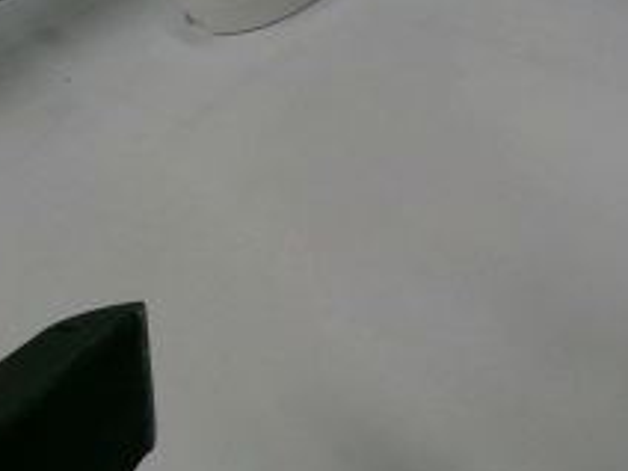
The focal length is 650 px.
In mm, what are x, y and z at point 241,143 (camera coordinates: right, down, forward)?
(-31, -40, 294)

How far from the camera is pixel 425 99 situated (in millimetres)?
268

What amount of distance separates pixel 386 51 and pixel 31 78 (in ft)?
0.782

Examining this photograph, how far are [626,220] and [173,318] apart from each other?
156 mm

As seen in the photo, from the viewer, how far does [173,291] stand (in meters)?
0.244

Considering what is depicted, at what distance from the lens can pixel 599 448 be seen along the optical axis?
0.484 feet

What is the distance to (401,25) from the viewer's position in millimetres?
314

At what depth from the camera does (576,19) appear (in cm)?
26.9

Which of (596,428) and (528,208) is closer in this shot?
(596,428)

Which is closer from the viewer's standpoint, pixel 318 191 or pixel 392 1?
pixel 318 191

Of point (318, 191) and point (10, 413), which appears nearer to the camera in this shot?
point (10, 413)

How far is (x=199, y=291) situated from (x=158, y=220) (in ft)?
0.170

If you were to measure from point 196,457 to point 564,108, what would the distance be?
0.176m

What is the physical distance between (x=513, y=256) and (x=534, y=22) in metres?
0.133

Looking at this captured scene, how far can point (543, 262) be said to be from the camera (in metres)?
0.191

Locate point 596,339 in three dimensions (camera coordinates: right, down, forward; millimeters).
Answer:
(78, 28, 167)

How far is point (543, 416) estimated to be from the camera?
0.159 metres

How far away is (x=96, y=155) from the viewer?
0.331 metres

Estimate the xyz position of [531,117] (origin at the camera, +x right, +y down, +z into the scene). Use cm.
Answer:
(8.2, -4.5, 23.8)

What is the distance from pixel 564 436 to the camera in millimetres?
153

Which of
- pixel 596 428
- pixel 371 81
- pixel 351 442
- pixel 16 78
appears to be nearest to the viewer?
pixel 596 428

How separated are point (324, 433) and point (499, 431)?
49mm

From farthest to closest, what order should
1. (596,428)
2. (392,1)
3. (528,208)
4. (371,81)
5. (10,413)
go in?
(392,1), (371,81), (528,208), (596,428), (10,413)
